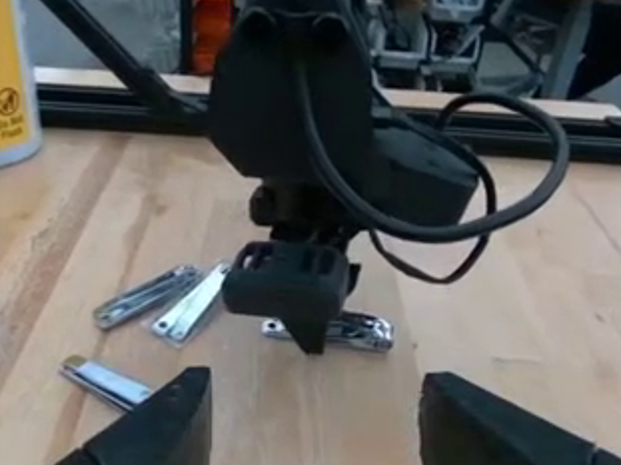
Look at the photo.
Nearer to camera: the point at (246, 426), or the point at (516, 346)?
point at (246, 426)
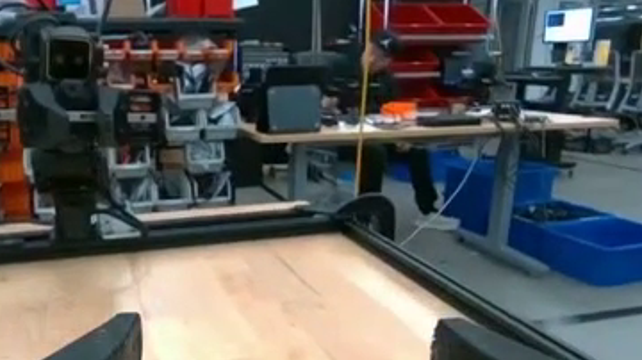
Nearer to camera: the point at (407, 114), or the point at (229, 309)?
point at (229, 309)
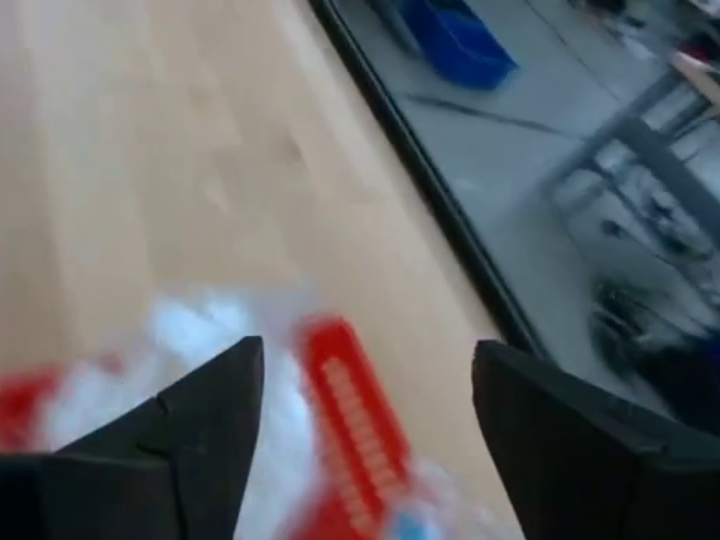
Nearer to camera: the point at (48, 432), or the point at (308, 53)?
point at (48, 432)
